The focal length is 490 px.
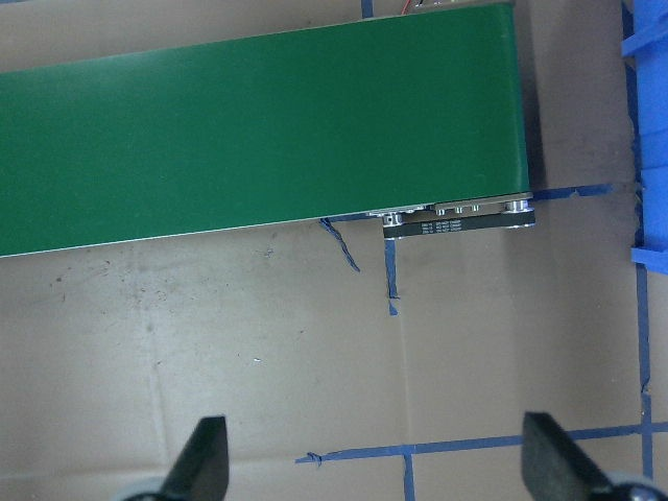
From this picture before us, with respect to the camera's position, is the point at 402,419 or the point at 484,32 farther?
the point at 402,419

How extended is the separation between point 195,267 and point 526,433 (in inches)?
15.29

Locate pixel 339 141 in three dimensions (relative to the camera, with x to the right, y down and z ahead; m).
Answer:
(0.003, -0.088, 0.392)

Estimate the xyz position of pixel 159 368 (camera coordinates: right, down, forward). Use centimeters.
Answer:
(-17.8, 11.9, 48.7)

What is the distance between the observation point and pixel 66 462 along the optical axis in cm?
50.0

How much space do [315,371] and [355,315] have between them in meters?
0.069

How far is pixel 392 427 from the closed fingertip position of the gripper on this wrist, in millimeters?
349

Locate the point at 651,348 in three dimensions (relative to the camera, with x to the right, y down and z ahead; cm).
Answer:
(30.7, 9.5, 47.0)

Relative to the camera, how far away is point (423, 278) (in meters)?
0.471

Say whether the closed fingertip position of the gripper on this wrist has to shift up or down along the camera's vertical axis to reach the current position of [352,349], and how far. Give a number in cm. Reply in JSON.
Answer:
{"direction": "down", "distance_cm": 4.0}

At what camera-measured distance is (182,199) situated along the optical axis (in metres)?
0.398

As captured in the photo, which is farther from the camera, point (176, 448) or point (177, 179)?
point (176, 448)

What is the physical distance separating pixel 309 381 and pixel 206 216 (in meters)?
0.197

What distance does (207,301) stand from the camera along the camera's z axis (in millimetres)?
479

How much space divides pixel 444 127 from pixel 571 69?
0.525ft

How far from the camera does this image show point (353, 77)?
0.387m

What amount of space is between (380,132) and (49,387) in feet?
1.363

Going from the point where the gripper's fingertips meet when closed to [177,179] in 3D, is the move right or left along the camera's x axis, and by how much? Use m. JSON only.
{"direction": "left", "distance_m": 0.141}

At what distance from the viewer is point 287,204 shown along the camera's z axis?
39.6cm

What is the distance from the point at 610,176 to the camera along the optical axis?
1.496 feet

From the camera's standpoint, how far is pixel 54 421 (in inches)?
19.51

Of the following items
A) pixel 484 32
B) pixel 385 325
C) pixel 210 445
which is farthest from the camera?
pixel 385 325

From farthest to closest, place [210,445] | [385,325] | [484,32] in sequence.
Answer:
[385,325]
[484,32]
[210,445]

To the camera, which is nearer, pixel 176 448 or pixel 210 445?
pixel 210 445

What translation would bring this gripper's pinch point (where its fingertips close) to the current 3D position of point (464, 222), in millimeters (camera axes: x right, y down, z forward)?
(94, -80, 240)

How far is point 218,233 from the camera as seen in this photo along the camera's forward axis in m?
0.472

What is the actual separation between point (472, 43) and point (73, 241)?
0.361 metres
